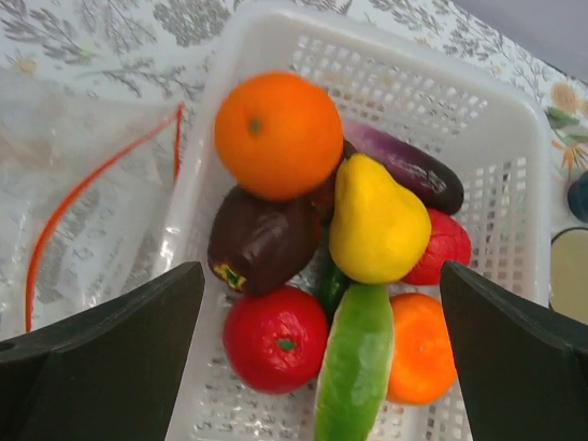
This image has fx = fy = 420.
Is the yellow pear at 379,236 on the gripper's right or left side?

right

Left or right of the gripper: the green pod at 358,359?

right

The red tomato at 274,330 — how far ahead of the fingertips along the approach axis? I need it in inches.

1.5 in

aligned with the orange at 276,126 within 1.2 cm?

no

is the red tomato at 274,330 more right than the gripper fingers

no

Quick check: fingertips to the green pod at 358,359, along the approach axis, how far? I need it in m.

0.026 m

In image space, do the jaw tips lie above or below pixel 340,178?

below

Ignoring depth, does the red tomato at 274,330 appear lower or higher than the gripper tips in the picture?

lower

